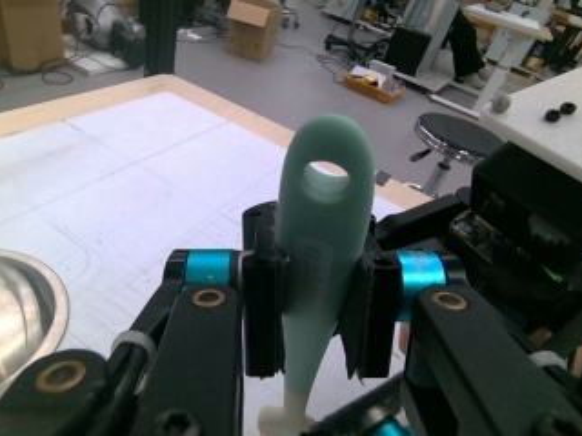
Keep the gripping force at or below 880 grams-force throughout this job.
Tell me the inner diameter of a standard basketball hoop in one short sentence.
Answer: A standard basketball hoop has an inner diameter of 18 inches, or about 46 cm.
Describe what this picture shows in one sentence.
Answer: A black robotic gripper with blue metallic parts holds a green-handled utensil above a white-topped table, with a metal bowl at the left and a cluttered workspace behind.
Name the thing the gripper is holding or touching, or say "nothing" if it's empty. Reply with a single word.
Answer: Utensil
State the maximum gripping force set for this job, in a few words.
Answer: 880 grams-force
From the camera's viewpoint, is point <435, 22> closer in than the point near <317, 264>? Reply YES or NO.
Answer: NO.
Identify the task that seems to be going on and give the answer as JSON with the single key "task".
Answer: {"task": "holding a green-handled utensil over a table"}
